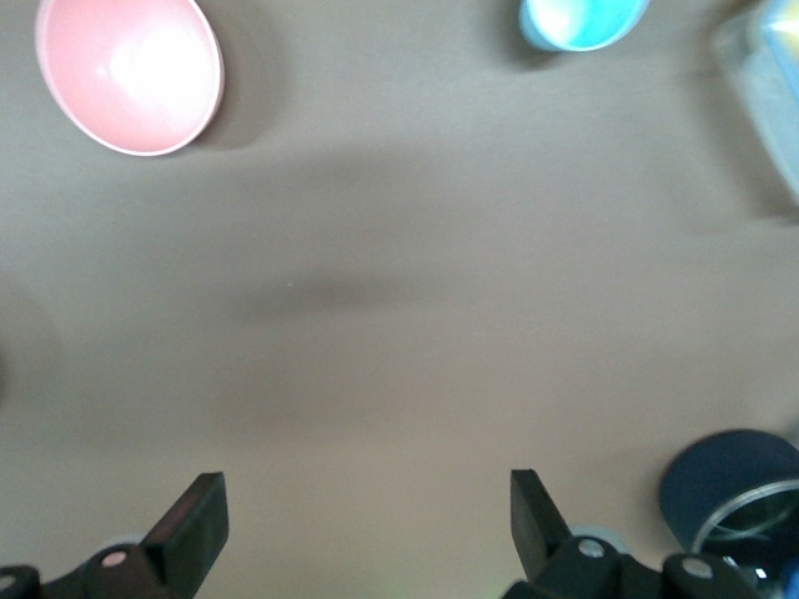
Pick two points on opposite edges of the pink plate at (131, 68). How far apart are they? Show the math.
Real span: about 13.7 cm
Opposite edges: (45, 77), (222, 77)
Span in pixels = 222 - 45 = 177 px
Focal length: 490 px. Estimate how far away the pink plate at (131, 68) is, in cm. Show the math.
Distance = focal length * real span / span in pixels = 490 * 13.7 / 177 = 37.9 cm
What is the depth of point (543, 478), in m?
0.548
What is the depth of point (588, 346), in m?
0.490
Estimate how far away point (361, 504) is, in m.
0.568
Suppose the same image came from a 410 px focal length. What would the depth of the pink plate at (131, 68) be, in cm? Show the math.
Distance = focal length * real span / span in pixels = 410 * 13.7 / 177 = 31.7 cm
